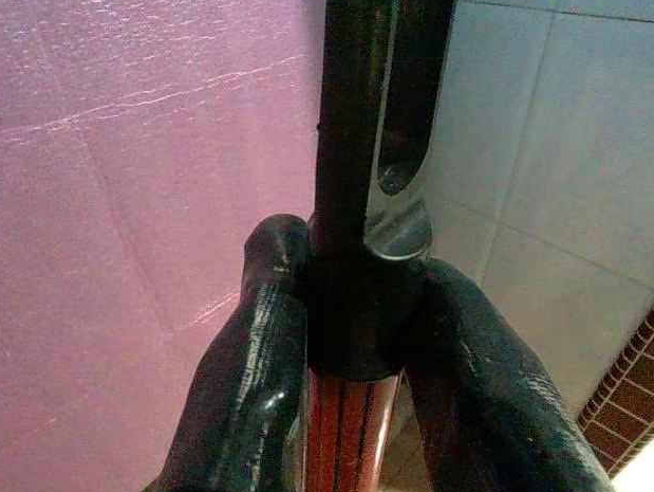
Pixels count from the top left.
The z-distance from the camera to the long dustpan handle seen at (356, 148) is sixty millimetres.
In camera coordinates, the spot at (259, 79) has a depth of two hundred sixty-one millimetres.
In camera coordinates, the spot at (95, 110) has a depth of two hundred millimetres.
The estimated depth of the spot at (491, 11) from the camera is three hundred ninety-eight millimetres.
